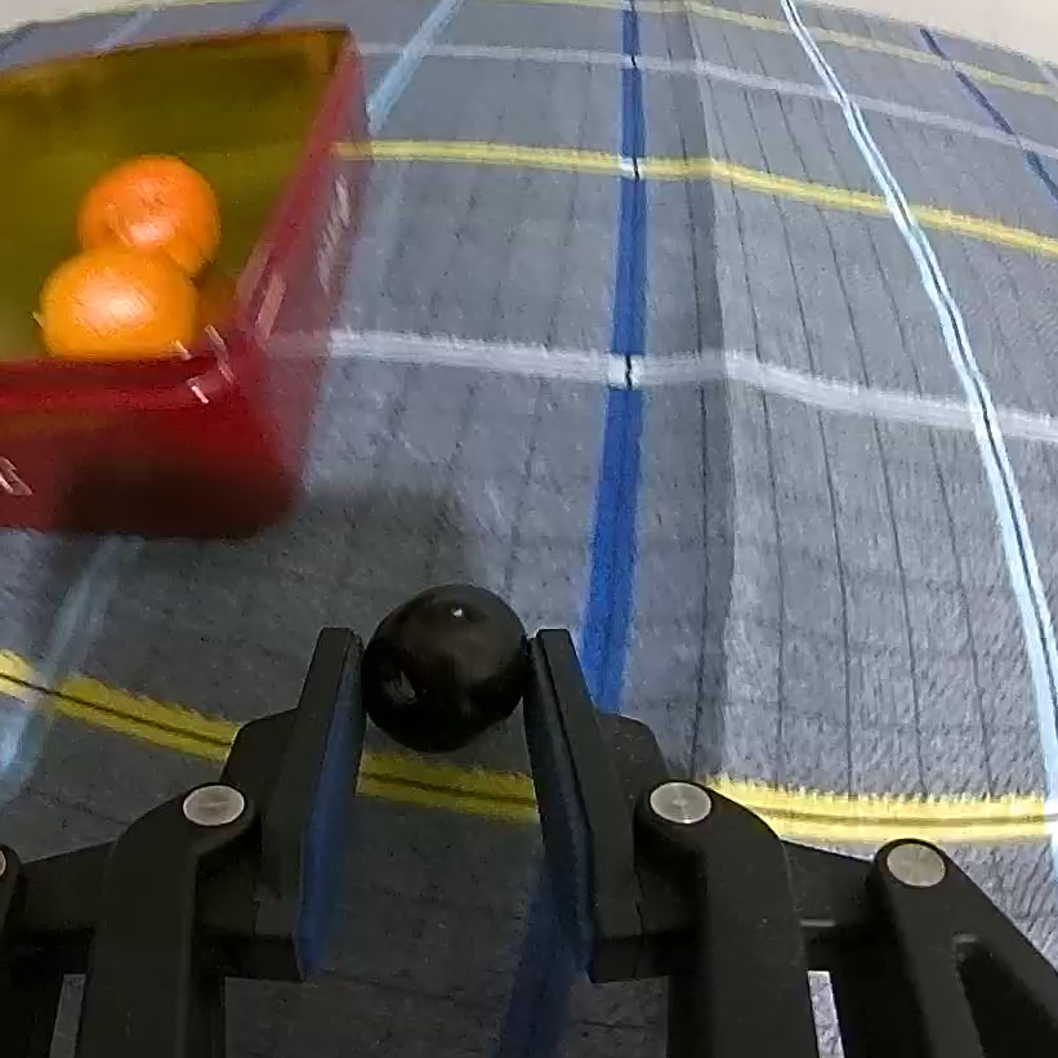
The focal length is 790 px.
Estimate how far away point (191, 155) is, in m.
0.279
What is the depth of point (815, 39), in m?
0.377
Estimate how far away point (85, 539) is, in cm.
16.5
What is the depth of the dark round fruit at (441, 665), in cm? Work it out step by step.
Real size: about 2.2 cm
Edges: (401, 605), (486, 731)
Apparent size = sqrt((486 - 401)^2 + (731 - 605)^2) = 152 px
Distance from the camera = focal length * real size / apparent size = 790 * 2.2 / 152 = 11.4 cm
